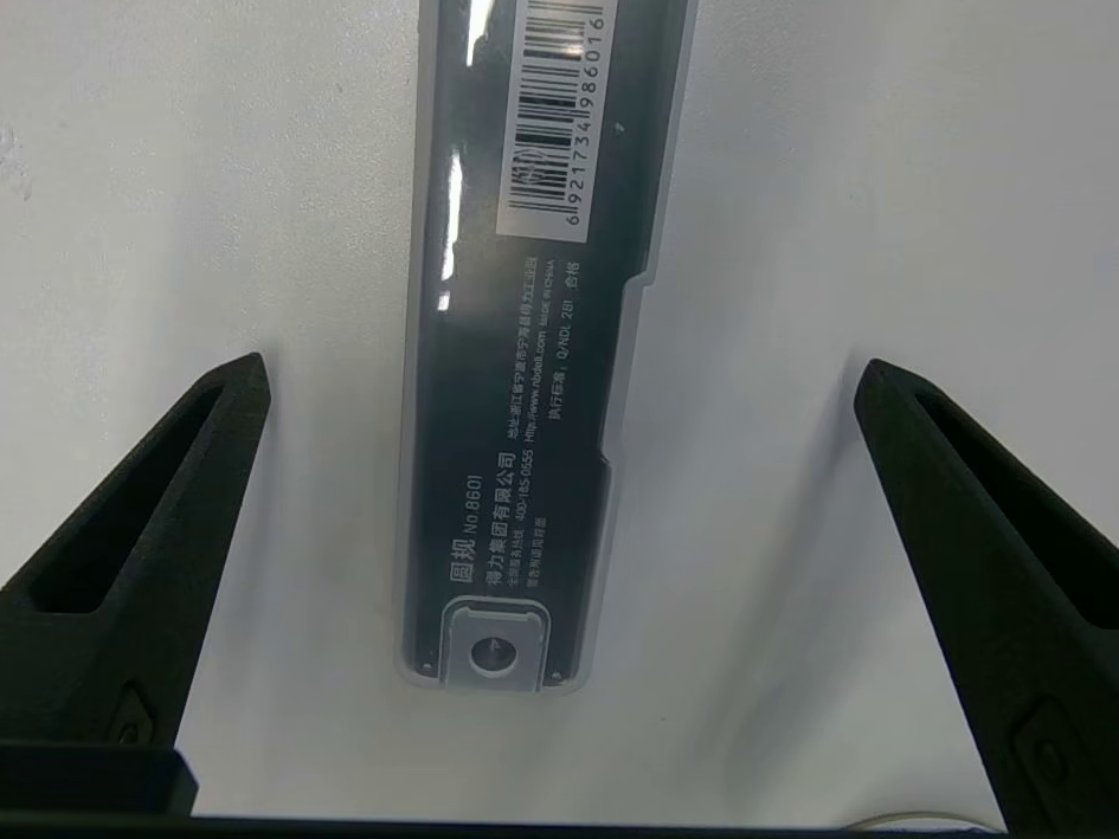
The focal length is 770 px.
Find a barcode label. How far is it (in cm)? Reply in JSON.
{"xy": [563, 24], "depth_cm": 10.4}
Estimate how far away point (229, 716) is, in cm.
16.5
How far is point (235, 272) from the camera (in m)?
0.133
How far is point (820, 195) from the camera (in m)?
0.126
